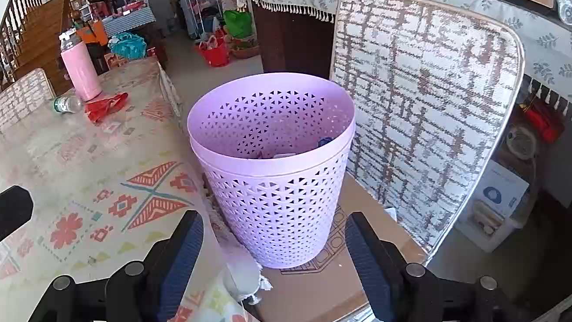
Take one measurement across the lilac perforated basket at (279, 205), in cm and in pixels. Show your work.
Physical size: about 28.0 cm
Edges: (249, 76), (326, 238)
Apparent size = sqrt((326 - 249)^2 + (238 - 76)^2) = 179 px
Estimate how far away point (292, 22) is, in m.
1.420
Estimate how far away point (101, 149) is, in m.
0.355
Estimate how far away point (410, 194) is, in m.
0.490
